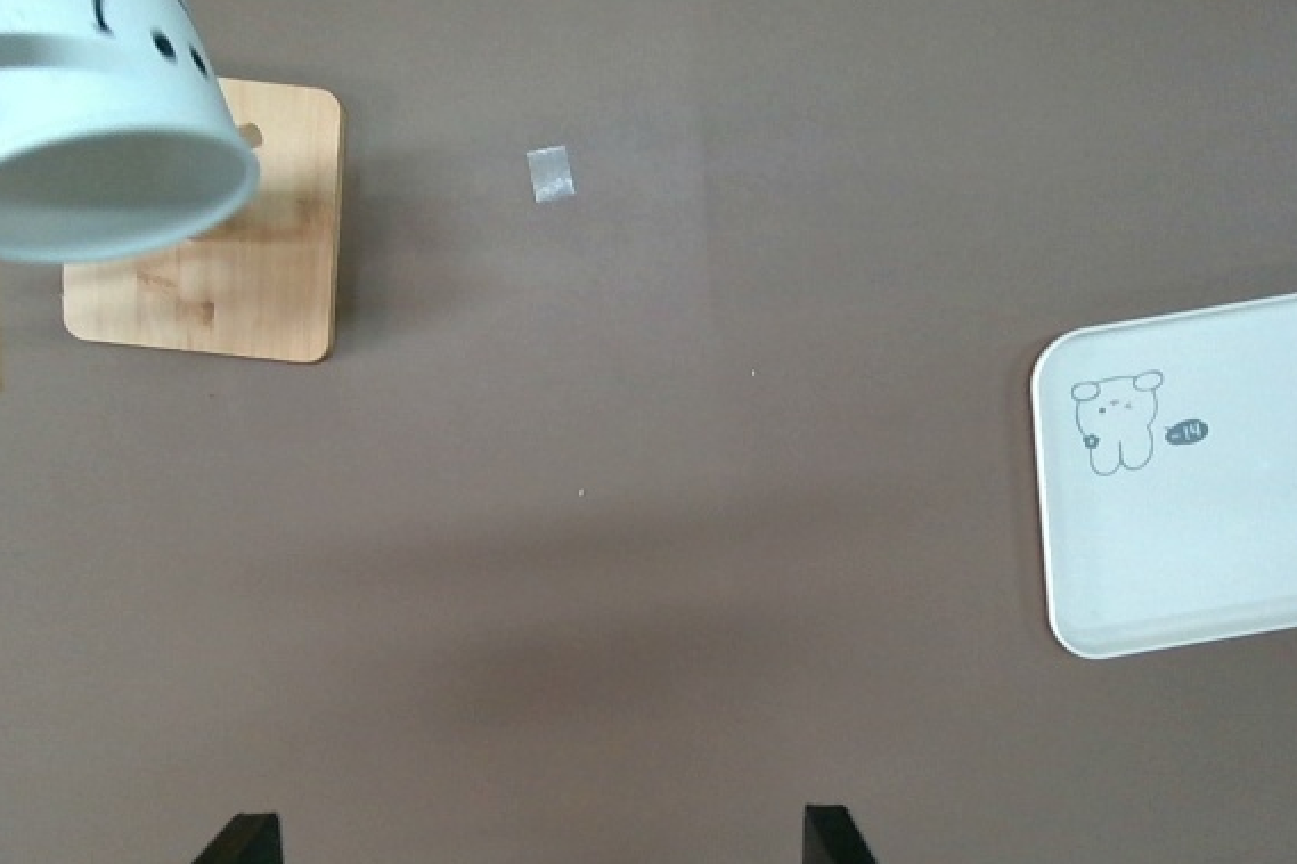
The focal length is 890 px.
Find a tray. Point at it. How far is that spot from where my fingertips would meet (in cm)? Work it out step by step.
Where the fingertips would meet: pixel (548, 829), depth: about 16.4 cm
Tray: pixel (1177, 422), depth: about 56.8 cm
Forward = object depth - fingertip depth = 56.8 - 16.4 = 40.4 cm
Right of the fingertips: about 38.2 cm
Down from the fingertips: about -10.9 cm
Total distance = sqrt(forward^2 + right^2 + down^2) = sqrt(40.4^2 + 38.2^2 + (-10.9)^2) = 56.7 cm
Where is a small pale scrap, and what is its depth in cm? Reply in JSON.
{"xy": [548, 165], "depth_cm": 53.6}
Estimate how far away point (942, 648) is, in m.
0.592
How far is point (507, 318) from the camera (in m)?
0.551
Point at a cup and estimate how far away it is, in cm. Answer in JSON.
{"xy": [67, 115], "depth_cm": 23.9}
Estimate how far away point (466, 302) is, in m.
0.549
